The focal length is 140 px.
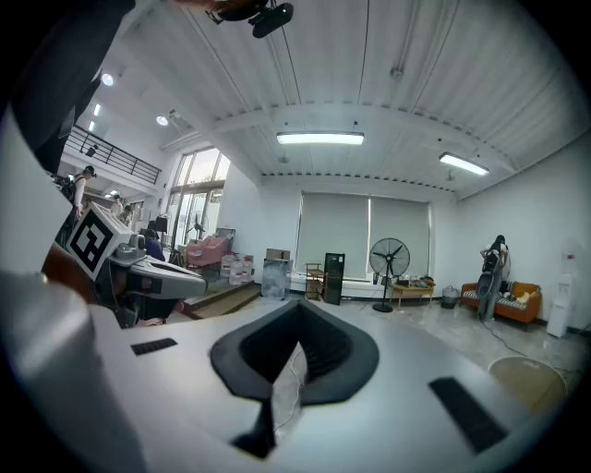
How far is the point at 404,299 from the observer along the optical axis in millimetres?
2721

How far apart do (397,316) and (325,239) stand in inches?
88.55

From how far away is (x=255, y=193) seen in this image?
3705 mm

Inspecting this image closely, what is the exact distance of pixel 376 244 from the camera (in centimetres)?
260.8

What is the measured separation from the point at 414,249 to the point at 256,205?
4327 mm

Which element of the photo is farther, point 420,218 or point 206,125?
point 420,218

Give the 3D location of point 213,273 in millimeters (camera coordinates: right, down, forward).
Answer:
(-1976, 932, 2822)

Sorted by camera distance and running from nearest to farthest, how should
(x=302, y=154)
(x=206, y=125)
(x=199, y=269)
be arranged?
(x=206, y=125) < (x=302, y=154) < (x=199, y=269)

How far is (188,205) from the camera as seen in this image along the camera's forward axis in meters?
4.55

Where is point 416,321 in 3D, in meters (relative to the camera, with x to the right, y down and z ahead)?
(1.949, 1.478, 1.661)

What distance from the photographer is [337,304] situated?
2551 millimetres

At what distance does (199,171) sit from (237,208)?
313.4cm

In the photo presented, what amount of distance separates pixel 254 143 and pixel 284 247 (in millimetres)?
2356

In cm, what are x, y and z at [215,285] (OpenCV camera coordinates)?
(-158.0, 97.0, 228.3)

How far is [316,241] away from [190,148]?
7.01 meters

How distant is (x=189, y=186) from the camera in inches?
181.82

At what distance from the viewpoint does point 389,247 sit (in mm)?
2434

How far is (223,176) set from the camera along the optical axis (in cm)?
443.5

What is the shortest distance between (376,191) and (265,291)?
11.509 ft

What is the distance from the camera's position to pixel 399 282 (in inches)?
103.92

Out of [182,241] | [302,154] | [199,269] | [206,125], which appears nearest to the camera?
[206,125]

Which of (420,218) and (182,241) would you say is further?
(182,241)

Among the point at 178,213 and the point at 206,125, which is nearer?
the point at 206,125
